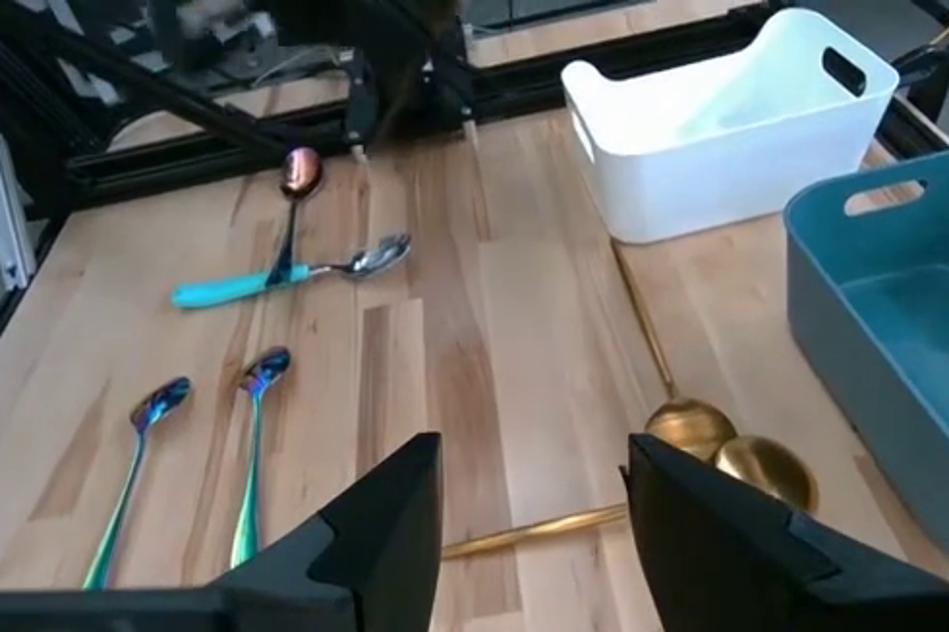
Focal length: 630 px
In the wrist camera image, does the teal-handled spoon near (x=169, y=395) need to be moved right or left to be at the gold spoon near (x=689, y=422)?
right
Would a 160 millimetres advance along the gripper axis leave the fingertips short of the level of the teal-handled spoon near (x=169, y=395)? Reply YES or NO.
YES
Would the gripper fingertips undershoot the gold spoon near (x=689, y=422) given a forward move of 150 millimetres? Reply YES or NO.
YES
